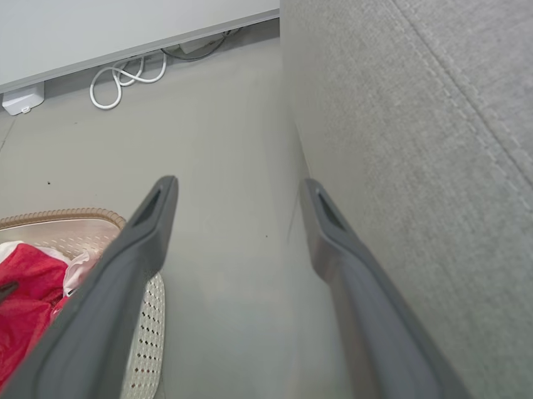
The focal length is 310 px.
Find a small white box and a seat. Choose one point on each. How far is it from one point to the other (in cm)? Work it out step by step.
Small white box: pixel (22, 101), depth: about 74.8 cm
Seat: pixel (469, 135), depth: about 11.5 cm
Offset in the image plane: about 65.4 cm
Depth offset = 74.8 - 11.5 = 63.3 cm
Distance = sqrt(offset in the image plane^2 + depth offset^2) = sqrt(65.4^2 + 63.3^2) = 91.0 cm
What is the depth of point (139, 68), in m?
0.759
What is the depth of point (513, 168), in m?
0.101
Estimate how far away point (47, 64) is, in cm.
68.4
